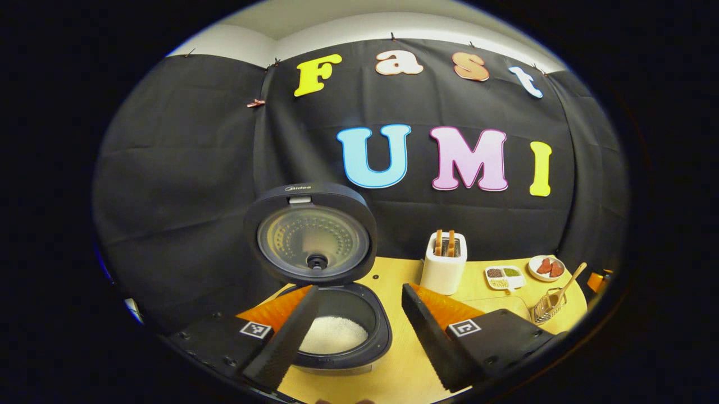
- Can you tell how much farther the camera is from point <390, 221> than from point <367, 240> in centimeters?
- 45.1 centimeters
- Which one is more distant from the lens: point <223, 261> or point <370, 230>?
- Point <223, 261>
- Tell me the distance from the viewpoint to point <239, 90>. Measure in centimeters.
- 65.2 centimeters
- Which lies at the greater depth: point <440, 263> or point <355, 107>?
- Point <355, 107>
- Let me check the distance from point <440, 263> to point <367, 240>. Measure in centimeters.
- 26.0 centimeters
